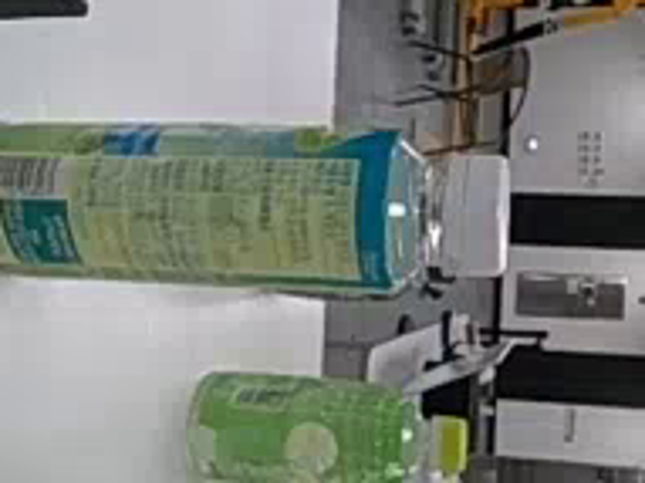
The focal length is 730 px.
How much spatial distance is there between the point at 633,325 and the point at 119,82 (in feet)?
28.30

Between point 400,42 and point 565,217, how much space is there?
469.6 centimetres

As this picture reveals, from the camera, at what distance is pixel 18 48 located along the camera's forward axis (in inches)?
11.53

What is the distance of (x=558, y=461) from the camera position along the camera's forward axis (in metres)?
8.28

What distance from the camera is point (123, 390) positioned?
36.4 centimetres

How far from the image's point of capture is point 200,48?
0.42 m

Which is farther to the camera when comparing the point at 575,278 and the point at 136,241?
the point at 575,278

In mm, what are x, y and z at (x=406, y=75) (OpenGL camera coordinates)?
(519, 986, -4419)

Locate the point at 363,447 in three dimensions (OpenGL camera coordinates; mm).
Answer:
(22, -111, -389)

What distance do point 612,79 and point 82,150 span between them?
8700 millimetres

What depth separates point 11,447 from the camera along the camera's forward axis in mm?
295

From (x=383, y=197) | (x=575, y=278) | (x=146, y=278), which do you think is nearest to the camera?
(x=383, y=197)

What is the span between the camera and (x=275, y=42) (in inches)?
20.47

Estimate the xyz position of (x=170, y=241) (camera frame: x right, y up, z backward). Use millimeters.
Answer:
(-47, 0, -247)

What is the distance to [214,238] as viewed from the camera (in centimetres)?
24.2

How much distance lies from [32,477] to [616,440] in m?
8.78

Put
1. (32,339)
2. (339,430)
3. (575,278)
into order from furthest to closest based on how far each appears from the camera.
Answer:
(575,278) > (339,430) > (32,339)

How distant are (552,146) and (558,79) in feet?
2.60

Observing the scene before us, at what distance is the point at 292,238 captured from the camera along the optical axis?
0.769 feet

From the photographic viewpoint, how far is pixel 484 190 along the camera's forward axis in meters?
0.23

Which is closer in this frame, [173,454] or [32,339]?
[32,339]

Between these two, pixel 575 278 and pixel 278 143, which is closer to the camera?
pixel 278 143
